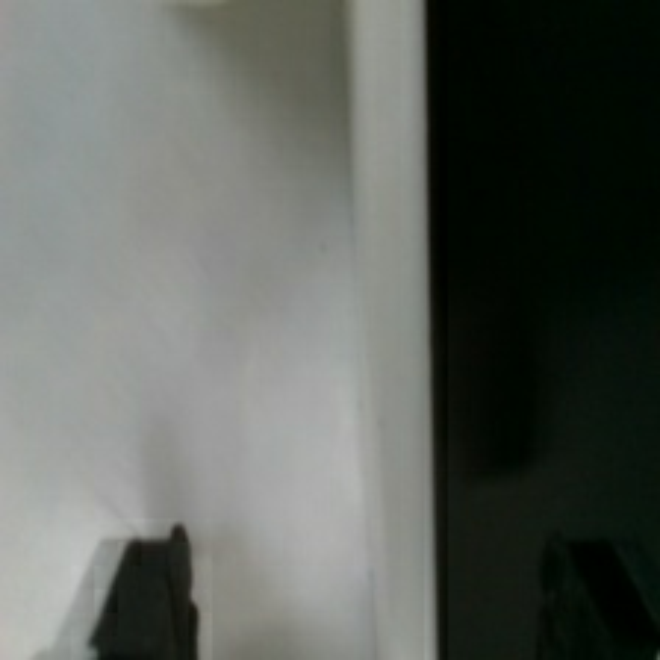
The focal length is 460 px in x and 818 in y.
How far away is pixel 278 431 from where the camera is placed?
3.65 inches

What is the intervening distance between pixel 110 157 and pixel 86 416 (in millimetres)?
29

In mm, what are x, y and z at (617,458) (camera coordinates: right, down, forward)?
(53, 14, 88)

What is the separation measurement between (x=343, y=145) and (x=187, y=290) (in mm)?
32

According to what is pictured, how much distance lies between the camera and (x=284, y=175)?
0.08 m

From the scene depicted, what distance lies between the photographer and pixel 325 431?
9.3 cm

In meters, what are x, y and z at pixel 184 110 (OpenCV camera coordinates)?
(-0.026, -0.020, 0.079)

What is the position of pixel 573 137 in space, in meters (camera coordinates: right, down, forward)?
(0.039, -0.017, 0.076)

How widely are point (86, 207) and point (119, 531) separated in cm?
3.8

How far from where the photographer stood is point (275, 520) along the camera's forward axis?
0.317 feet

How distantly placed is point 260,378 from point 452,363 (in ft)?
0.12

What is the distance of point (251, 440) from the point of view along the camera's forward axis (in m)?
0.09

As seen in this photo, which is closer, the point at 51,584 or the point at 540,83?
the point at 540,83

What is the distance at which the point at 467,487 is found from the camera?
0.09 metres

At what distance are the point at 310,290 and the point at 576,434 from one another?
0.05 meters

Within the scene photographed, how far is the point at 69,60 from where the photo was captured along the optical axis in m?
0.08

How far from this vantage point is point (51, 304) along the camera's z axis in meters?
0.09

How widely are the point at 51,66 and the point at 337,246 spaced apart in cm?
5.0

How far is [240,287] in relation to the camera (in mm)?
86
